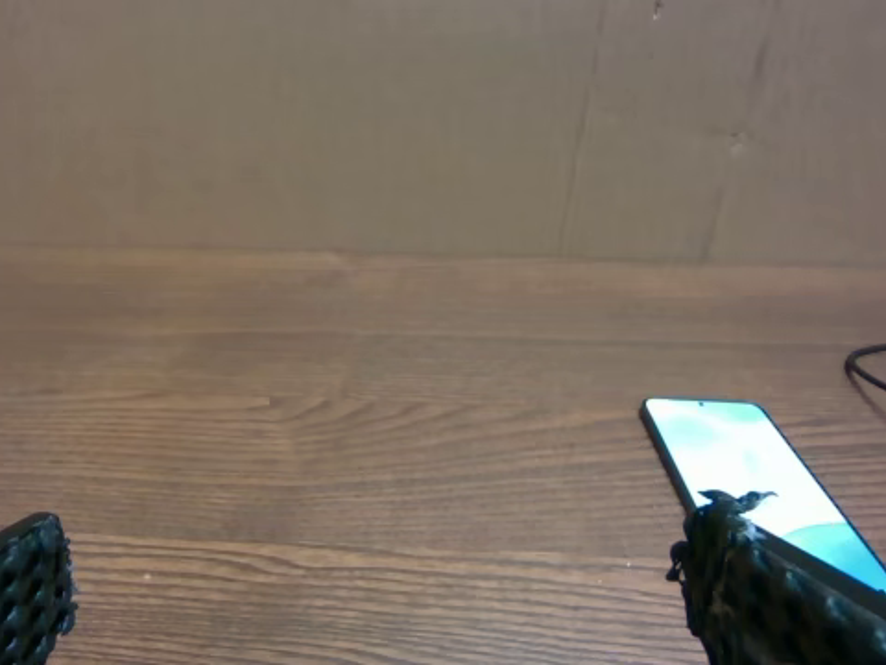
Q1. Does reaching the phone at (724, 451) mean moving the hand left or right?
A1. Right

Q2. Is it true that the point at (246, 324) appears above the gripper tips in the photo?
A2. Yes

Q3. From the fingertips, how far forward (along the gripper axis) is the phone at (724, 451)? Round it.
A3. About 0.21 meters

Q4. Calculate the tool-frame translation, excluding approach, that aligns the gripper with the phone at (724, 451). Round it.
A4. Right by 0.21 meters / down by 0.14 meters

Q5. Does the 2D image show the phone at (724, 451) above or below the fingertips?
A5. Above

